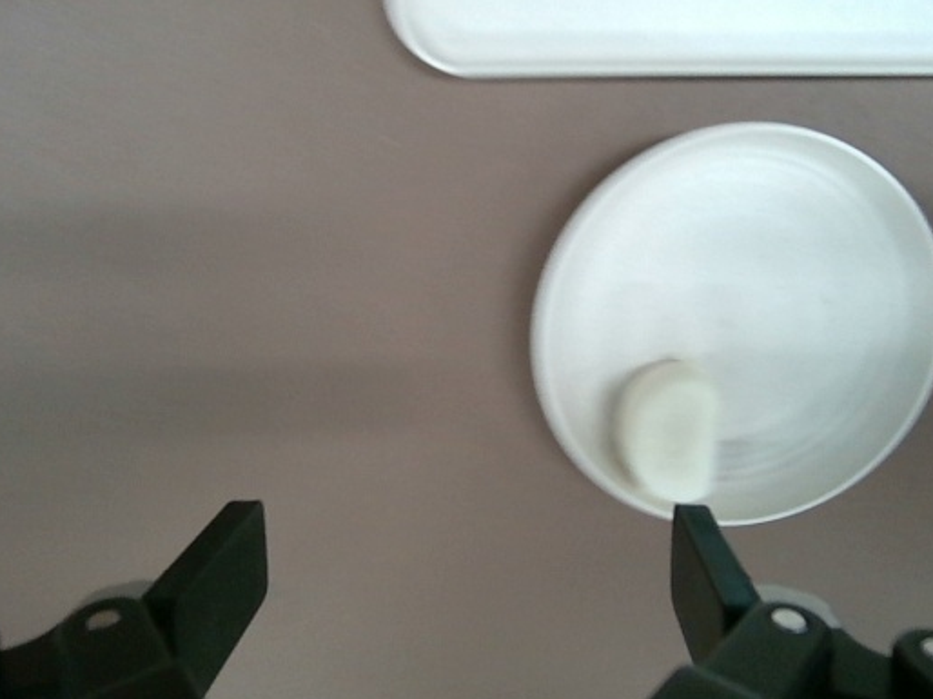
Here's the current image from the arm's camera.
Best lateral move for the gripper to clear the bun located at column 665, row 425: left.
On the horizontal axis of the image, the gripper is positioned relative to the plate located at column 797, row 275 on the left.
